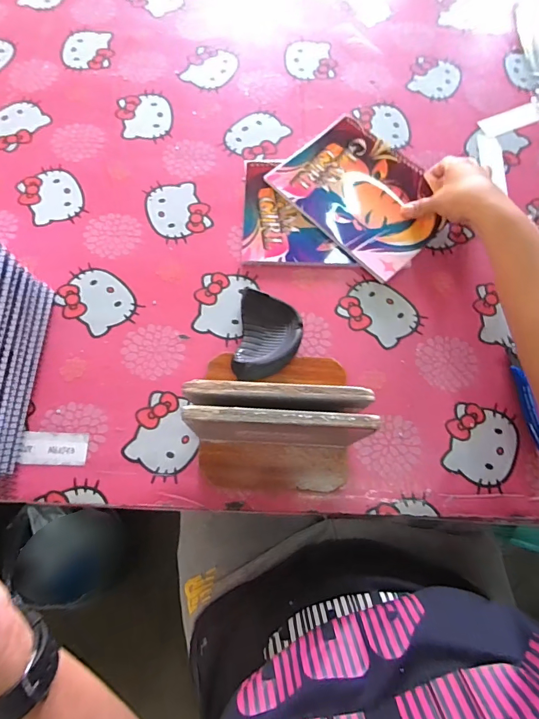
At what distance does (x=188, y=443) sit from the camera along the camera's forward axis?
412 mm

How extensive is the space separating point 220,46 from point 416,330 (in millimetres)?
505

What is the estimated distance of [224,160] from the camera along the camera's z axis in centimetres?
52.6

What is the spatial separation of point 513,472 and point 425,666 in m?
0.237

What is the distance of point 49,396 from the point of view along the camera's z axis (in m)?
0.424

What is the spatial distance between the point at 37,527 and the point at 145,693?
428 millimetres

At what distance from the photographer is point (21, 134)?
535mm

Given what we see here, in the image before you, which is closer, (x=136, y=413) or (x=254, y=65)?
(x=136, y=413)

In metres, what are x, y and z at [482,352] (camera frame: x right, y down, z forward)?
(0.235, -0.008, 0.450)

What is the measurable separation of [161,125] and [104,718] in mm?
616

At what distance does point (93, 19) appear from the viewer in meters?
0.607

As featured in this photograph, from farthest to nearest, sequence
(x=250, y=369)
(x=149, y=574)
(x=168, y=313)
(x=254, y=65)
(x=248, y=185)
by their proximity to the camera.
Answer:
(x=149, y=574) > (x=254, y=65) > (x=248, y=185) > (x=168, y=313) > (x=250, y=369)

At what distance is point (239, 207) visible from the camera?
1.641ft

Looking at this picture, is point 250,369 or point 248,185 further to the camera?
point 248,185

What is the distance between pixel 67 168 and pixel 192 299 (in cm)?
24.9

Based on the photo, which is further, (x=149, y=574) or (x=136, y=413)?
(x=149, y=574)

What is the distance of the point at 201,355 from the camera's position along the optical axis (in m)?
0.442

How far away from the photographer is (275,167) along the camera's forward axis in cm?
51.2

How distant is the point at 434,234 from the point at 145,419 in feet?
1.295

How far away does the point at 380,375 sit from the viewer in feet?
1.446

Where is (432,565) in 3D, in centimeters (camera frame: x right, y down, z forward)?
(18.7, 23.6, 46.7)

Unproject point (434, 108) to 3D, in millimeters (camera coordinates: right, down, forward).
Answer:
(228, -347, 563)

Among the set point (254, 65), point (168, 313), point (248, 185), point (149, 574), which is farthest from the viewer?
point (149, 574)
